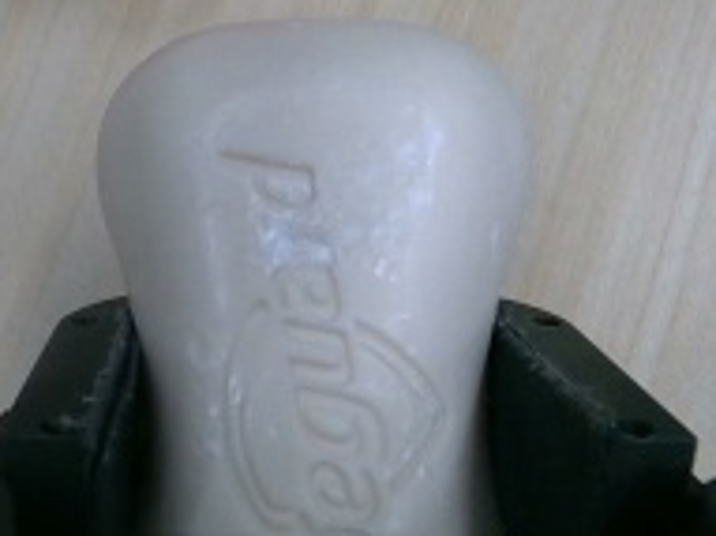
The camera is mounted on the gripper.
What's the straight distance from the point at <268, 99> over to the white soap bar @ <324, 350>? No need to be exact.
25 millimeters
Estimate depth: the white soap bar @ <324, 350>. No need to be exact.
75 millimeters
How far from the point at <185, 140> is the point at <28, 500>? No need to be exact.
37 millimeters
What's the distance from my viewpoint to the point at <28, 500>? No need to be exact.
64 millimeters
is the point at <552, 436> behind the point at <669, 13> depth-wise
no
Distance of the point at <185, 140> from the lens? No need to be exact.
79 millimeters
